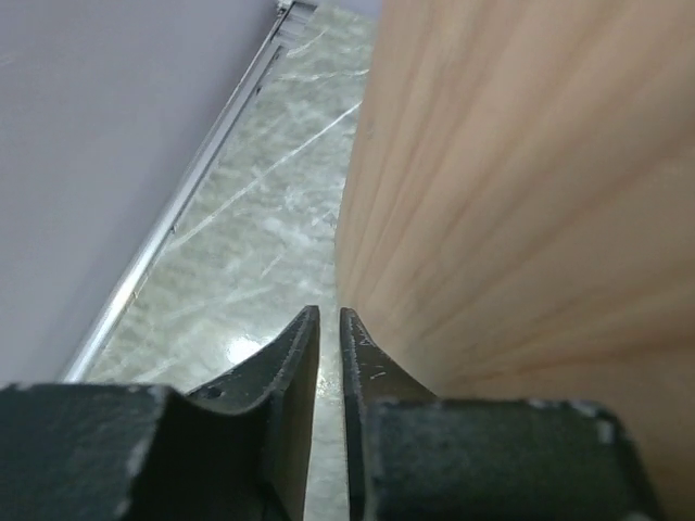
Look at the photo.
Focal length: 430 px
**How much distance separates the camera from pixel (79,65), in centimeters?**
26.7

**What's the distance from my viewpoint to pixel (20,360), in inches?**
12.4

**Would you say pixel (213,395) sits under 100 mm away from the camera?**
yes

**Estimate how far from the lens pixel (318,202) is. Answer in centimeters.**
42.4

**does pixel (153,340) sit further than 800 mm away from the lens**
no

